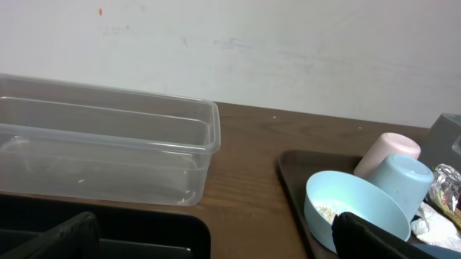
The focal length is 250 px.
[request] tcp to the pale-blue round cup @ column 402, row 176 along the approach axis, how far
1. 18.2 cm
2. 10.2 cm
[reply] 1
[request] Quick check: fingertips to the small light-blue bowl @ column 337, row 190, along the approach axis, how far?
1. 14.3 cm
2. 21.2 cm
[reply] 2
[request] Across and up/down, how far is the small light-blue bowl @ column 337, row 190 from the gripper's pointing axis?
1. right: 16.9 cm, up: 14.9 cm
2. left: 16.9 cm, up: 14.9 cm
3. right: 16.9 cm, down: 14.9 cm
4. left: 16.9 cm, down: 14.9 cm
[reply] 3
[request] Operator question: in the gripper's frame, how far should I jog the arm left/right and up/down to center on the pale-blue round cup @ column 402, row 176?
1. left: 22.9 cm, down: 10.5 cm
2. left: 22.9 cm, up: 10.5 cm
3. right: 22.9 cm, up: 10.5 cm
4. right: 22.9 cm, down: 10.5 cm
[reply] 4
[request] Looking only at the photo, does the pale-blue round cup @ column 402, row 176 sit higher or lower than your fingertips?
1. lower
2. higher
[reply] 2
